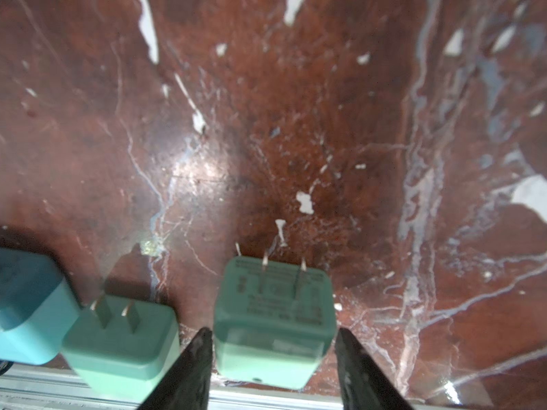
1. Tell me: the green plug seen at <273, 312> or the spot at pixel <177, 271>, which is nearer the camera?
green plug seen at <273, 312>
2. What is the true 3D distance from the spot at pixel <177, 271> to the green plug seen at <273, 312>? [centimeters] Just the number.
5.1
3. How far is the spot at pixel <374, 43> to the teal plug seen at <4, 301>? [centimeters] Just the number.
14.6
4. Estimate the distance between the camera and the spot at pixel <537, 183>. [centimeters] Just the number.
6.9
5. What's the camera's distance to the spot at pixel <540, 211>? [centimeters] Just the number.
7.4
